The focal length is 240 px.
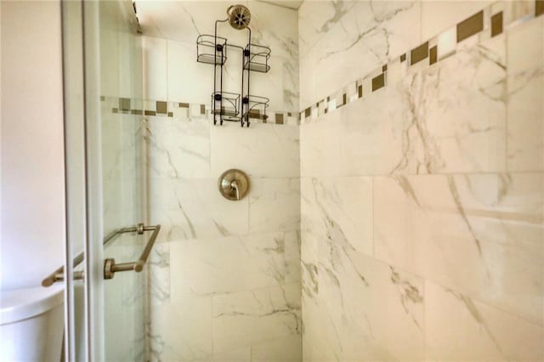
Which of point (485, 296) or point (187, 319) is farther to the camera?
point (187, 319)

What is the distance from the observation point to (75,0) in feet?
1.52

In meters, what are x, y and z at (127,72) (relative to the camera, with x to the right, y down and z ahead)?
(-0.54, -0.41, 0.90)

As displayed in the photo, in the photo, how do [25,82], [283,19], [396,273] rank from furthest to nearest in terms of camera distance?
[283,19] > [25,82] > [396,273]

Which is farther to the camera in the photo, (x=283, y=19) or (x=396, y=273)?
(x=283, y=19)

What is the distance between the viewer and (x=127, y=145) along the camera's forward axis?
877 millimetres

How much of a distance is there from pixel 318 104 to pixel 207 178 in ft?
2.34

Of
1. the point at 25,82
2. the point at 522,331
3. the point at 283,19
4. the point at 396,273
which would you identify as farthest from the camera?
the point at 283,19

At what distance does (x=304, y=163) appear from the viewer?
142 centimetres

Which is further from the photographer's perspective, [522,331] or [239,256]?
[239,256]

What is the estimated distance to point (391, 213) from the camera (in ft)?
2.71

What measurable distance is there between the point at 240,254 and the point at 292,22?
140 cm

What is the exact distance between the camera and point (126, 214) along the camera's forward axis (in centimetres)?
87

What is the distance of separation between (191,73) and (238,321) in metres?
1.38

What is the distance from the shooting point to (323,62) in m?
1.22

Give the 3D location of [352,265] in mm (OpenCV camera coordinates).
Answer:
(345, 363, 1027)

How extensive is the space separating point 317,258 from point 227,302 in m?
0.56

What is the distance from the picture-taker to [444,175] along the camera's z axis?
0.65 m

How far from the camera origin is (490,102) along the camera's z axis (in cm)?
56

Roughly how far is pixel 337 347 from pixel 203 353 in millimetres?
707

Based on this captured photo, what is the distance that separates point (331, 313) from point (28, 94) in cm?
179

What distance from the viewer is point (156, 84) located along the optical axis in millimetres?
1209

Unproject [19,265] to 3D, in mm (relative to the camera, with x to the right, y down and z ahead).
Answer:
(-1191, 400, 1131)
